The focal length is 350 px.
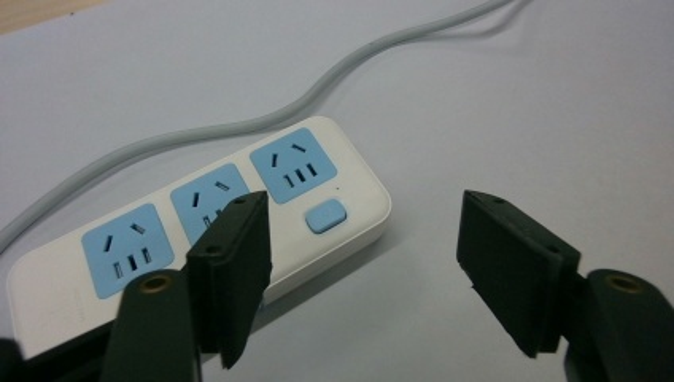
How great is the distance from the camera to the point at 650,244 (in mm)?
188

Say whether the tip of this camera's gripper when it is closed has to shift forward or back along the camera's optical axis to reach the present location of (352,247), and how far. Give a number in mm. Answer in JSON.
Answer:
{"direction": "forward", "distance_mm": 53}

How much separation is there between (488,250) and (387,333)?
9.7cm

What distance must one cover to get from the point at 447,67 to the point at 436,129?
58mm

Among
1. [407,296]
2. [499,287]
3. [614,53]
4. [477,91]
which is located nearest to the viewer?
[499,287]

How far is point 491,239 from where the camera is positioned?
0.279 feet

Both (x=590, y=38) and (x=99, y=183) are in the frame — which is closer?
(x=99, y=183)

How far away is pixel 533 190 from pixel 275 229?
0.151m

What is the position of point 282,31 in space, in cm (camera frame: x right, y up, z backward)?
(-4.2, 12.2, -26.2)

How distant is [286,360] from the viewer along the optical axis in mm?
161

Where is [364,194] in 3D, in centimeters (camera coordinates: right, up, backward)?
(1.3, -0.2, -16.7)

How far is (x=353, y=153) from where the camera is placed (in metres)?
0.177

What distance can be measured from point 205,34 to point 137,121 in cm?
8.8

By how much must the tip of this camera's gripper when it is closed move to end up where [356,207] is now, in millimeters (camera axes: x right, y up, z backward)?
(0, 0, -50)

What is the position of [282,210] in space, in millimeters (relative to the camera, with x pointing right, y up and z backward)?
(-26, -9, -162)

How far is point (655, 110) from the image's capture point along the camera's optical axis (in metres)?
0.234

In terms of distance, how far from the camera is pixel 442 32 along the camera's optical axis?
0.265m

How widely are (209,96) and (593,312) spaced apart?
23.2 centimetres

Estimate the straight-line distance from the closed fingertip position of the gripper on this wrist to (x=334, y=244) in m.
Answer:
0.047

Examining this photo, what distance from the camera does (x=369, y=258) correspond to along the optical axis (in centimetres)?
18.3

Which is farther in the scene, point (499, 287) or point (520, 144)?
point (520, 144)

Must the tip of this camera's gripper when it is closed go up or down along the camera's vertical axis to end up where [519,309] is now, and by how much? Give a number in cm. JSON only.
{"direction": "down", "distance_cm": 1.9}

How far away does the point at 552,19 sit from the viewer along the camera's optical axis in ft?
0.908

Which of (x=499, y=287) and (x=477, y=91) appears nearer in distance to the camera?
(x=499, y=287)

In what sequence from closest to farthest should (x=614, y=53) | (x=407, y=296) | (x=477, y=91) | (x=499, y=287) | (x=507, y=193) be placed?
(x=499, y=287) → (x=407, y=296) → (x=507, y=193) → (x=477, y=91) → (x=614, y=53)

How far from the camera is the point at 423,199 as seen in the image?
199 mm

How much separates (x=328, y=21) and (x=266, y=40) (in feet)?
0.167
